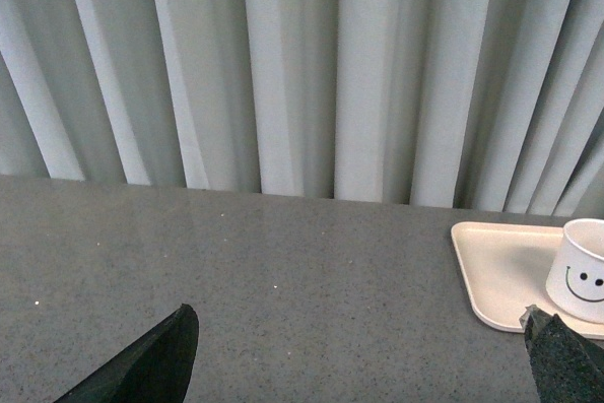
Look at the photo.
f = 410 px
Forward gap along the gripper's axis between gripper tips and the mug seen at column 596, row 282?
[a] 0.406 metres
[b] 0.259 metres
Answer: [b] 0.259 metres
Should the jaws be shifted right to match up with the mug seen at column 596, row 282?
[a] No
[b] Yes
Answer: [b] Yes
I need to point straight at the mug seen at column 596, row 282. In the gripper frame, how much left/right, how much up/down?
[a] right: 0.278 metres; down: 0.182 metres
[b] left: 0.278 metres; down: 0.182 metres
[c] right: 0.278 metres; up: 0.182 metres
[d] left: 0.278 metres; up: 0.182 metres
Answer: [a] right: 0.278 metres; down: 0.182 metres
